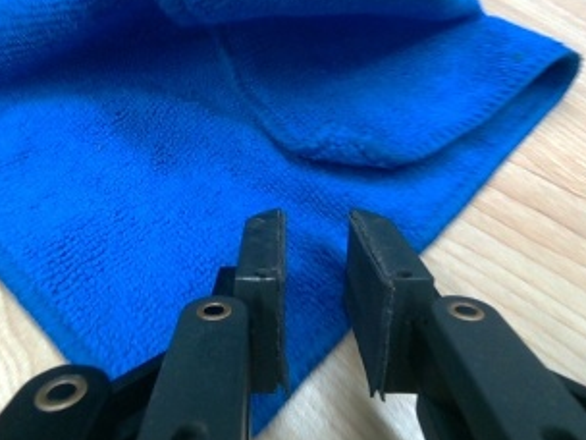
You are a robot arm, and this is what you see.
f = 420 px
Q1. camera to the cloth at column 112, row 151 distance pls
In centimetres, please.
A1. 12.5 cm.

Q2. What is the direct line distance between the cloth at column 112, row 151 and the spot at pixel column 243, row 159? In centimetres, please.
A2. 4.0 cm.

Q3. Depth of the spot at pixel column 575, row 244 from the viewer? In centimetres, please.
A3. 12.4 cm.

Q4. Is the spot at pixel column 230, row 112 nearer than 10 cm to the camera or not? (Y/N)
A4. N.

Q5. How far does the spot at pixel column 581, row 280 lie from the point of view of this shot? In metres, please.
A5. 0.118 m.

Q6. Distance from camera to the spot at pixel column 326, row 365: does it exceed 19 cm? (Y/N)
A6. N.

